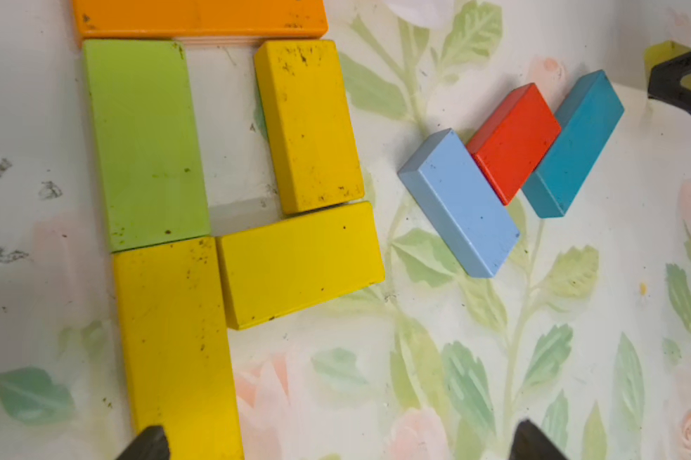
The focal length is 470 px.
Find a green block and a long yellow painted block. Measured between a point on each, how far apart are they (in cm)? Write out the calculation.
Green block: at (137, 72), depth ≈ 14.7 cm
Long yellow painted block: at (315, 157), depth ≈ 17.4 cm
Difference across the image ≈ 5.8 cm
Depth difference = 17.4 − 14.7 = 2.7 cm
Straight-line distance = √(difference across the image² + depth difference²) = √(5.8² + 2.7²) = 6.4 cm
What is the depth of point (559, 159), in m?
0.245
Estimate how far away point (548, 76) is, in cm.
27.2
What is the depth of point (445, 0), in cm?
23.8
